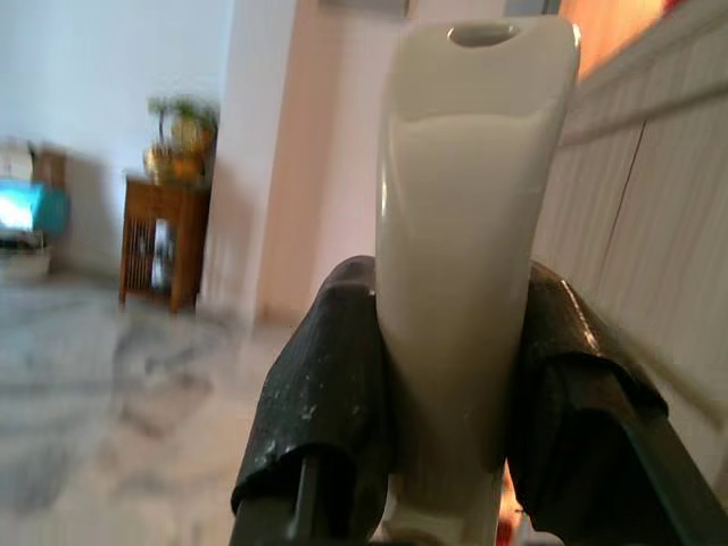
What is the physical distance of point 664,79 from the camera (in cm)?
84.2

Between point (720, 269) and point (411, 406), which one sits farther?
point (720, 269)

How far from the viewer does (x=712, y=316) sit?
1.720 feet

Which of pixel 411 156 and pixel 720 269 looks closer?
pixel 411 156

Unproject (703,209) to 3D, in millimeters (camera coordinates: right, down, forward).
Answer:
(449, -76, 608)

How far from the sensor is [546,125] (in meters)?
0.062

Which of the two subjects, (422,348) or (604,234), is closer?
(422,348)

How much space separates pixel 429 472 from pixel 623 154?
101.7 centimetres

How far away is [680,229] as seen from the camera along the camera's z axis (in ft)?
2.130

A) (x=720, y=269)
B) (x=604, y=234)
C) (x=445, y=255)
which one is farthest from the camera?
(x=604, y=234)

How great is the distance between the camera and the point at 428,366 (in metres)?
0.062

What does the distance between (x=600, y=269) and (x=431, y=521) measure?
3.060 ft

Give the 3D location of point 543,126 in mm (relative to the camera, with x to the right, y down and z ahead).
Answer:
(24, -19, 62)

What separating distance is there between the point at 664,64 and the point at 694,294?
52.0 centimetres

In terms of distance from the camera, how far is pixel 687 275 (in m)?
0.600

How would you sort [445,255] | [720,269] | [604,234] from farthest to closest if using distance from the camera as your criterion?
1. [604,234]
2. [720,269]
3. [445,255]

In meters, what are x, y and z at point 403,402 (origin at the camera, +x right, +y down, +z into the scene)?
(0.006, 0.019, 0.065)

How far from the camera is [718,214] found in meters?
0.572

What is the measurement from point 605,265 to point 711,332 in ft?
1.179

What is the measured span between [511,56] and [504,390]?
4.6 centimetres

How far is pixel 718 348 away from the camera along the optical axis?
0.499 metres

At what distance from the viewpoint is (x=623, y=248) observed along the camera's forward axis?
2.677 ft
